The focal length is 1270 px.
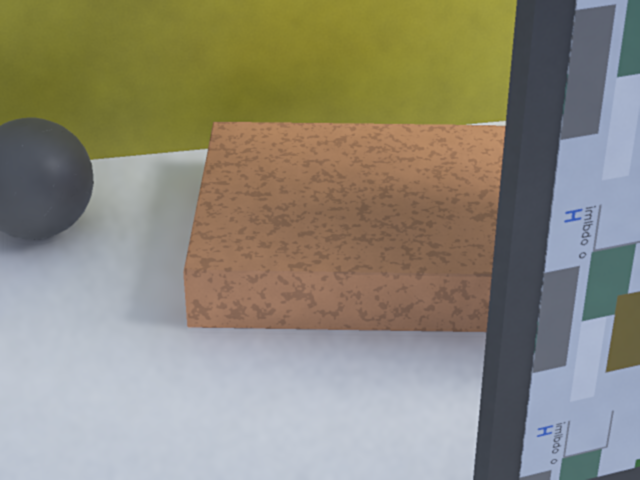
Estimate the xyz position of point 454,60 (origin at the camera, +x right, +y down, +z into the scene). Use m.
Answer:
(0.071, -0.095, 0.673)

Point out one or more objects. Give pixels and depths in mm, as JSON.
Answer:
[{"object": "box", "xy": [345, 227], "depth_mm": 557}]

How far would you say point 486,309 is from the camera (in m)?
0.537

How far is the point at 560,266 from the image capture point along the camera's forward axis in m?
0.292

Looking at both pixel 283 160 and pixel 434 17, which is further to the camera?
pixel 434 17

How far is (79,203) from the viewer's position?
1.920 ft

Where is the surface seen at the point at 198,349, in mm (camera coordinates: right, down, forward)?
(-51, 46, 535)

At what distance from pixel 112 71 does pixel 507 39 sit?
0.206m

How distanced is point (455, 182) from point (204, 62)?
0.149m

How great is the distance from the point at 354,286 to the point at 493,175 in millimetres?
103

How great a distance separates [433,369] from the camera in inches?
20.64

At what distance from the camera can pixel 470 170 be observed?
1.957 ft

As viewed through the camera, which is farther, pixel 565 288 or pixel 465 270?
pixel 465 270

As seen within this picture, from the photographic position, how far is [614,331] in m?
0.309

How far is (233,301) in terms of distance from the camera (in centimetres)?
53.8

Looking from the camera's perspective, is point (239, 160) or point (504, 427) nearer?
point (504, 427)

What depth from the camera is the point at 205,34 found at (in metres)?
0.638

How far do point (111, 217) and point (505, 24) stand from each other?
228 mm
